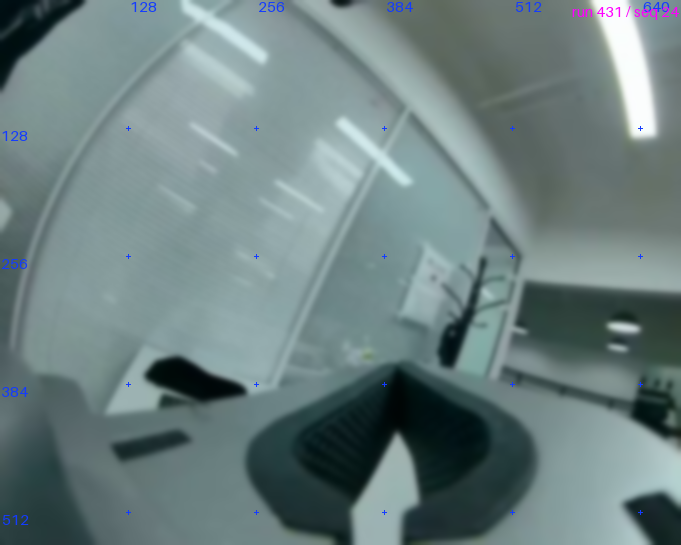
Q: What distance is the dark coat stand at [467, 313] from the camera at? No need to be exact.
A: roughly 1.2 m
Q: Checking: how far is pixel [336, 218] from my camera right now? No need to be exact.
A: roughly 1.1 m
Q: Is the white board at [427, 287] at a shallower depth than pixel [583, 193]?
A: yes
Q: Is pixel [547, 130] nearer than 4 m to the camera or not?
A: yes
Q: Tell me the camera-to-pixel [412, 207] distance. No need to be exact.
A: roughly 1.3 m
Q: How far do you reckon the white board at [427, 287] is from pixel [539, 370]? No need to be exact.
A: roughly 6.2 m
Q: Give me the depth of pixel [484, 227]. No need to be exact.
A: roughly 1.6 m
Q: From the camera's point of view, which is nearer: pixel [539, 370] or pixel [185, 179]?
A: pixel [185, 179]
